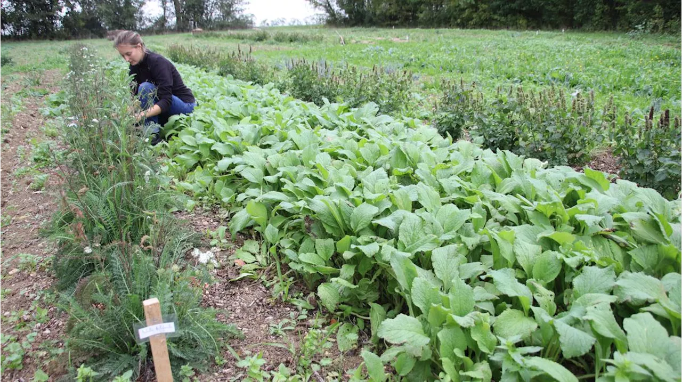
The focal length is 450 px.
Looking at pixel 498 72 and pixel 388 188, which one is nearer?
pixel 388 188

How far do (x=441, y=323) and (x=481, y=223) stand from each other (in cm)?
76

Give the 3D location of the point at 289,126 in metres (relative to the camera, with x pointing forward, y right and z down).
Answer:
(4.36, -0.50, -0.62)

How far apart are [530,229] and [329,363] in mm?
1228

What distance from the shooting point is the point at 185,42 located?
22.6 metres

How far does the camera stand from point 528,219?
2.59 m

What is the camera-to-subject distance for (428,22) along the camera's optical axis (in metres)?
33.8

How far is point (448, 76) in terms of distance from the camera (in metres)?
9.09

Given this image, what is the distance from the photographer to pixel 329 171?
3068 millimetres

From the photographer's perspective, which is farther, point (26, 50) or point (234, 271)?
point (26, 50)

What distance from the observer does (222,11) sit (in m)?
37.2

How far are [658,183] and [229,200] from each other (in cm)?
325

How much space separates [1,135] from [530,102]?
19.2ft

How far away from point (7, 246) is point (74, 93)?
2041 millimetres

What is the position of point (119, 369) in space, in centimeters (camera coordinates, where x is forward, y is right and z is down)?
(189, -92, 74)

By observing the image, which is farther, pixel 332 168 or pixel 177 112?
pixel 177 112

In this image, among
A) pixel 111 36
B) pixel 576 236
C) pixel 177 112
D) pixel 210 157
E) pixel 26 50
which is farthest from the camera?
pixel 26 50

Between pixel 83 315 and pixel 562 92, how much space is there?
171 inches

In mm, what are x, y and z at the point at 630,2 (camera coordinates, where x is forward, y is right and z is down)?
(22703, 14457, -9434)

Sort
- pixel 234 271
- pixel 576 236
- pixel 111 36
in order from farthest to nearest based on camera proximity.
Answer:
pixel 111 36
pixel 234 271
pixel 576 236

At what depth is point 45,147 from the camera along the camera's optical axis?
14.8 feet

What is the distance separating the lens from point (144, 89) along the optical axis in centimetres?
482

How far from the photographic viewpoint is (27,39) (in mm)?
26328
